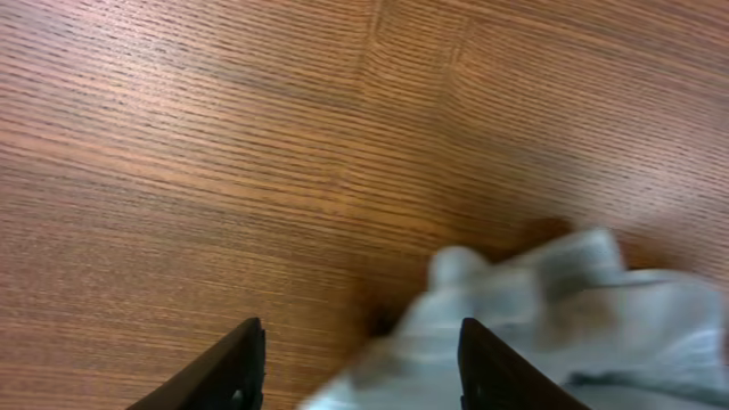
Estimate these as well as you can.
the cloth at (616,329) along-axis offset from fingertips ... 2.5 in.
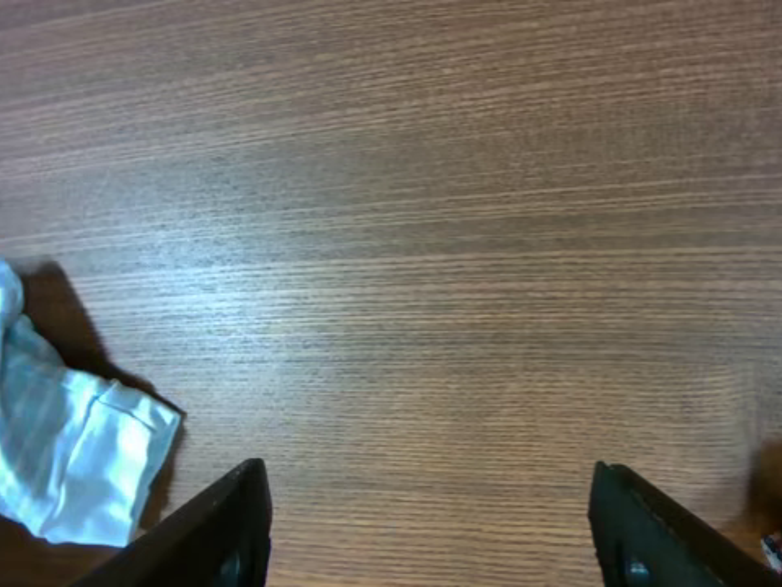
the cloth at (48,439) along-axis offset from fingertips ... 4.3 in.
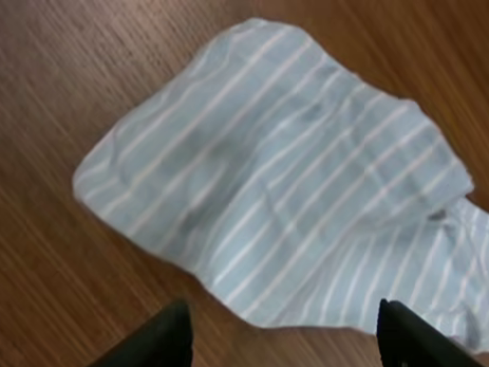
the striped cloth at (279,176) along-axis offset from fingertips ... 2.5 in.
